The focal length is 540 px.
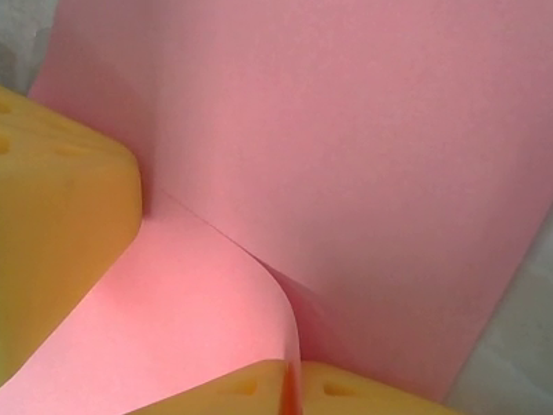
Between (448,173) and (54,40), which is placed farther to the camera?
(54,40)

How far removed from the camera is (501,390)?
0.251 ft

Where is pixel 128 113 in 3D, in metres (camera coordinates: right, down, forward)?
(-0.027, -0.017, 0.098)

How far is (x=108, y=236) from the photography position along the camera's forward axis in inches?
3.61

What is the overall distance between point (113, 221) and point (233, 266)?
0.022 meters

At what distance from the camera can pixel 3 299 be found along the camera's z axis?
73mm

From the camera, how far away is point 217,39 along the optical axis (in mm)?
87

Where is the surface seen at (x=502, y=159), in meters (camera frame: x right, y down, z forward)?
(0.030, -0.006, 0.070)

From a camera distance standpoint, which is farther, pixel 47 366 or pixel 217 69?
pixel 47 366

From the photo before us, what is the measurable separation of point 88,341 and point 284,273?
5.1 centimetres

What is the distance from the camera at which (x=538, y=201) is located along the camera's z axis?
2.73 inches

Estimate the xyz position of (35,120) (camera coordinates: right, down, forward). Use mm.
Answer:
(-42, -15, 94)

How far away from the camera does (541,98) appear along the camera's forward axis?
0.067 meters

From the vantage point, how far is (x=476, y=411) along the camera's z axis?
0.079m

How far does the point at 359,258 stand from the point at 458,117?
25 mm

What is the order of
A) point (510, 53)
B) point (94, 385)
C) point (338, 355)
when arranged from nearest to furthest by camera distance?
point (510, 53) < point (338, 355) < point (94, 385)

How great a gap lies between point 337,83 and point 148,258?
0.162 feet

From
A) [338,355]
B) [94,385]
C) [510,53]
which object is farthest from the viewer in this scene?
[94,385]

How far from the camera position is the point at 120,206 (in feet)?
0.307

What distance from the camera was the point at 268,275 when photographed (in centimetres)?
9.1

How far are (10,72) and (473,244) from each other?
96 millimetres

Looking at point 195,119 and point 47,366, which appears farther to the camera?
point 47,366

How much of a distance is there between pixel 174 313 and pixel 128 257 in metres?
0.014
